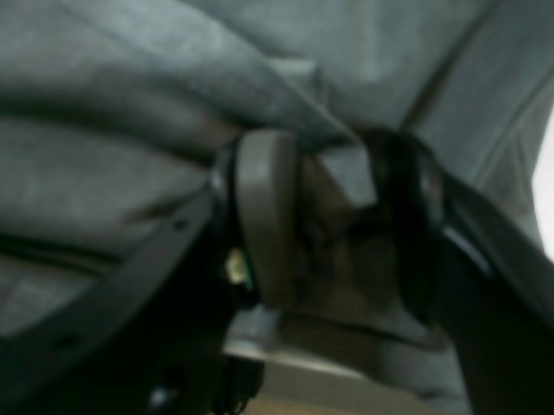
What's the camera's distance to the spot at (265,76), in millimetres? 99 millimetres.
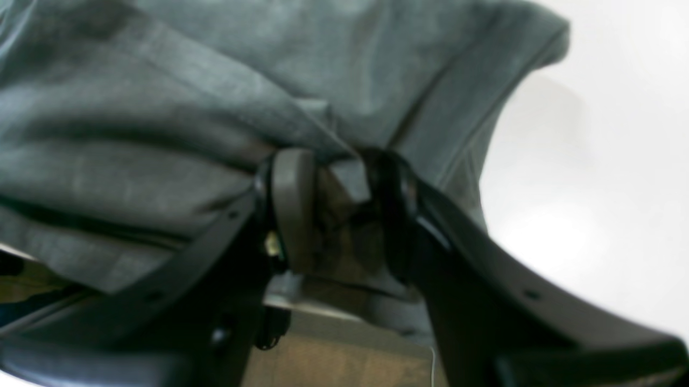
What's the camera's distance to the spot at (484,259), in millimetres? 63 millimetres.
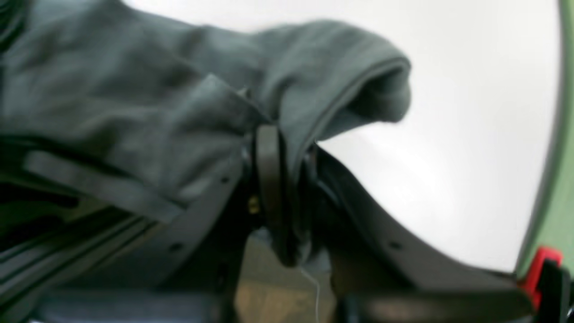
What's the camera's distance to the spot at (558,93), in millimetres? 183 millimetres.
